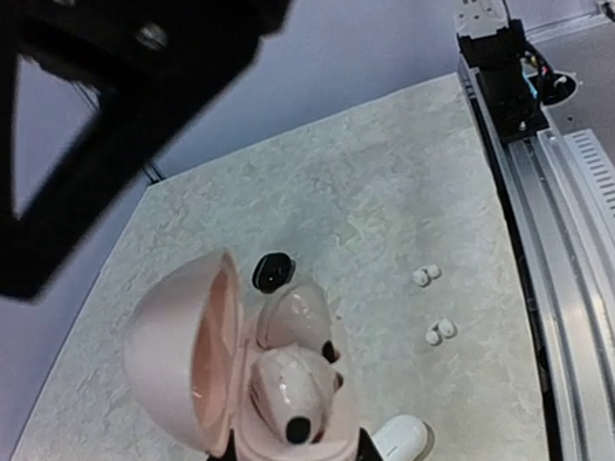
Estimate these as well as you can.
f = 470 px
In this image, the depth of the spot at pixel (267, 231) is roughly 670 mm.
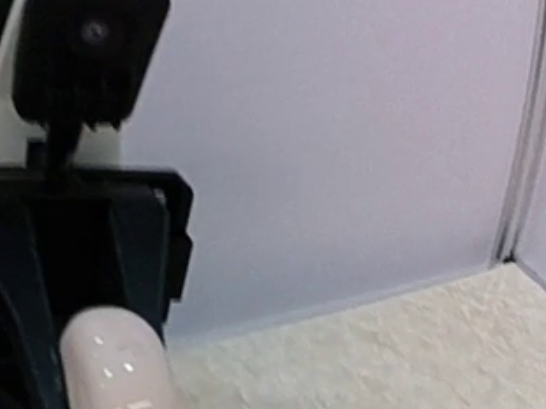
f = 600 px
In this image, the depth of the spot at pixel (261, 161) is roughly 686 mm.
